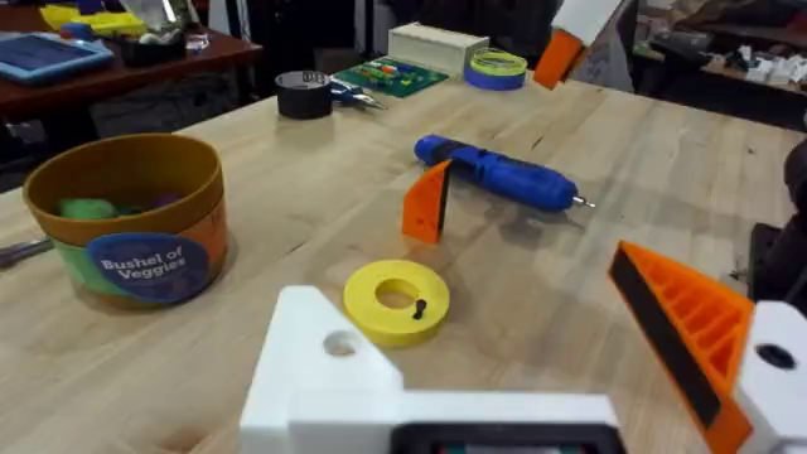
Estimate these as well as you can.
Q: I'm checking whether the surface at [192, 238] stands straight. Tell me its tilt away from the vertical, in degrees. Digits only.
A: 6
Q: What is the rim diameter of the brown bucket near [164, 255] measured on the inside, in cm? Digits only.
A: 14
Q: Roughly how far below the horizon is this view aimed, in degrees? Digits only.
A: 35
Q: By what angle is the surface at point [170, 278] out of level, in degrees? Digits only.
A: 81
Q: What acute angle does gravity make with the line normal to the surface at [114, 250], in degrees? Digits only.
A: 85
